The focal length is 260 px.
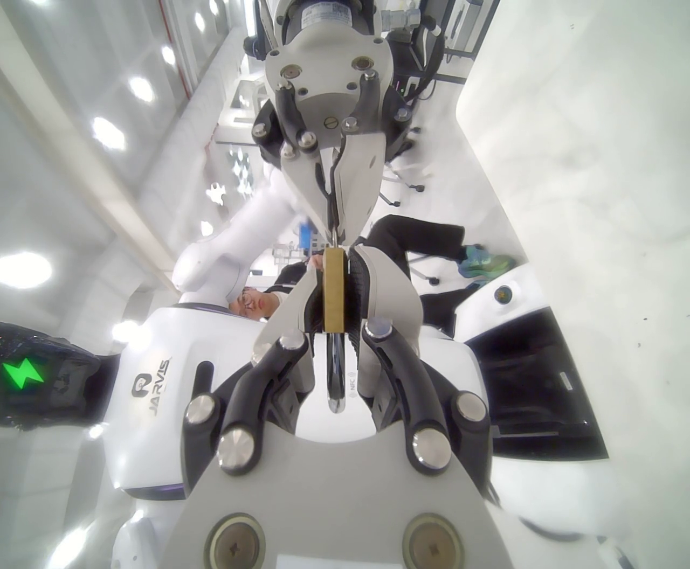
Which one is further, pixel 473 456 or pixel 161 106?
pixel 161 106

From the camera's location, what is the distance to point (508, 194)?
0.329 m

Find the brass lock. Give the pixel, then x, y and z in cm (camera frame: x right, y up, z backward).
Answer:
(333,291), at (-0.3, -0.7, -9.7)

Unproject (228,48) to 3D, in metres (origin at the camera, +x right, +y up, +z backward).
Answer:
(-2.079, 4.163, -4.544)

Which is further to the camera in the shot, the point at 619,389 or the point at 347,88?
the point at 619,389

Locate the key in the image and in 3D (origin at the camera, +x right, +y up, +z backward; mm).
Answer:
[335, 236], at (-2, 17, -120)

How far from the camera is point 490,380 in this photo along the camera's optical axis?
0.732m

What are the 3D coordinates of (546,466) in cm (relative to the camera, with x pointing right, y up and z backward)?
(43.7, -40.8, -50.6)

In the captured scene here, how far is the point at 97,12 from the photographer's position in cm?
261.3

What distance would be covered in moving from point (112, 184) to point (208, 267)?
407.6 centimetres

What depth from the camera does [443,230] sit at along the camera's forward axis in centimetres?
113.4

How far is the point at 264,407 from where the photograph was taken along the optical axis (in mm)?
66

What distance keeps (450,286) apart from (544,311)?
946 mm

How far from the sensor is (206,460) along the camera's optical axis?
0.061 metres

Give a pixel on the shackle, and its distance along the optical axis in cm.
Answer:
[338, 376], 10.9 cm

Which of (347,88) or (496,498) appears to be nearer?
(347,88)

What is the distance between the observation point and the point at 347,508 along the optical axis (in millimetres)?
50

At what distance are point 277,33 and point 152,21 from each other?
17.493ft

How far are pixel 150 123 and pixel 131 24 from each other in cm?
126.5

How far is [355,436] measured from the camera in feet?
1.291
